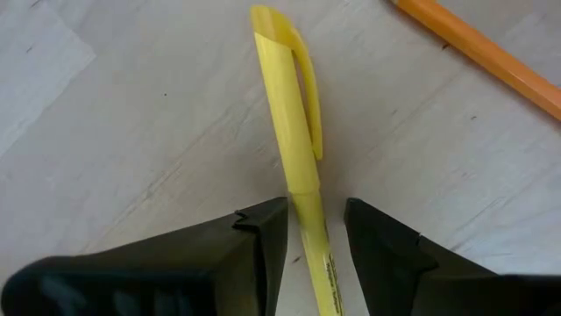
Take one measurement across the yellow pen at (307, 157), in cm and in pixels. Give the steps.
Physical size ≈ 1.4 cm
Endpoints: (282, 163), (322, 155)
Size in the image = √((322 - 282)² + (163 - 155)²) = 41 px
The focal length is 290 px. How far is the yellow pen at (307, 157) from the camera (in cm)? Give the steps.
Distance = focal length · physical size / size in the image = 290 · 1.4 / 41 = 9.9 cm
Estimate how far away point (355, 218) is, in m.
0.092
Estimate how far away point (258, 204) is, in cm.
9.6
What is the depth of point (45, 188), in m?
0.103
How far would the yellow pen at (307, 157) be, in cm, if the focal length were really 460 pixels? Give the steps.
Distance = focal length · physical size / size in the image = 460 · 1.4 / 41 = 15.7 cm
